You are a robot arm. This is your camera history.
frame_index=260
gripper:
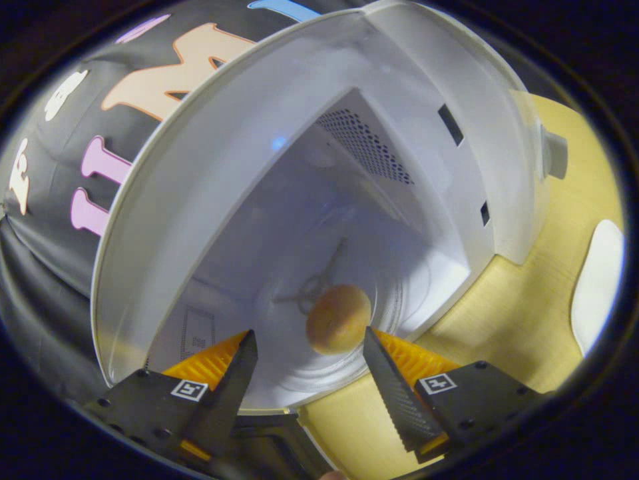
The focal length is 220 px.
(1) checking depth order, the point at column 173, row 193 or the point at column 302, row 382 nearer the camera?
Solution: the point at column 173, row 193
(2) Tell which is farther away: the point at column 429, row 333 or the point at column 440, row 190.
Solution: the point at column 429, row 333
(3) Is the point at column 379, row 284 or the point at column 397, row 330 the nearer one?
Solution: the point at column 397, row 330
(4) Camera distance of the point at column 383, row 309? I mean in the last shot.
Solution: 7.8 inches
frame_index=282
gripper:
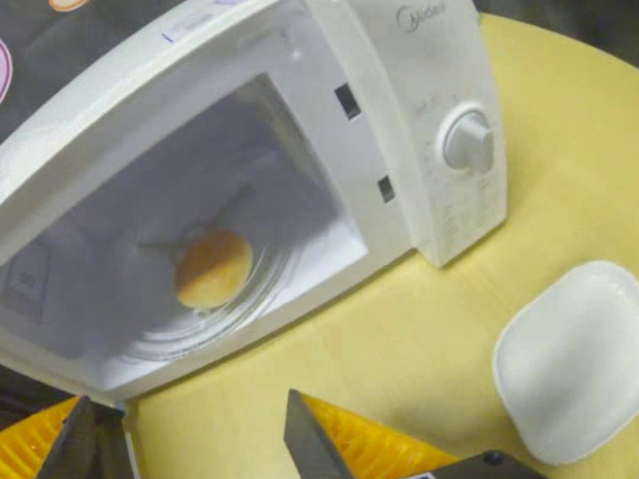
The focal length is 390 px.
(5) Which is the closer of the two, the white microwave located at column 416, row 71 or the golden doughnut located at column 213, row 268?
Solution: the white microwave
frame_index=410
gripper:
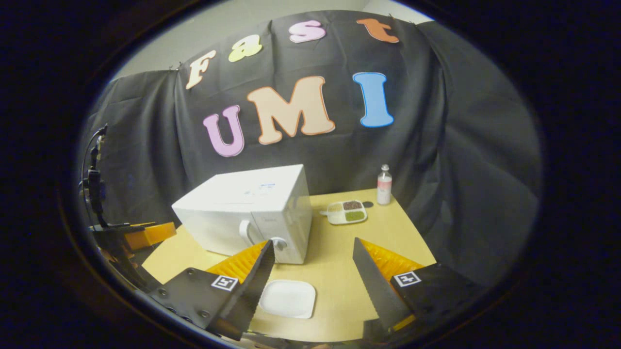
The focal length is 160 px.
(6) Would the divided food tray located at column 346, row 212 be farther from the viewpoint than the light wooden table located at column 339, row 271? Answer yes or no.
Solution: yes
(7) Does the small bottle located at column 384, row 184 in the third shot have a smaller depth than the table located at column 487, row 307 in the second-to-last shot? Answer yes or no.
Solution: no
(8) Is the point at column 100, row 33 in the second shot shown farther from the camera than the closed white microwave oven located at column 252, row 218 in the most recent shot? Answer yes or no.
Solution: yes
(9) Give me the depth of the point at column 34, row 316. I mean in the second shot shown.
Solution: 10.6 inches
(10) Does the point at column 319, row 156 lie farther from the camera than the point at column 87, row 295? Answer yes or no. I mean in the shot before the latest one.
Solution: no
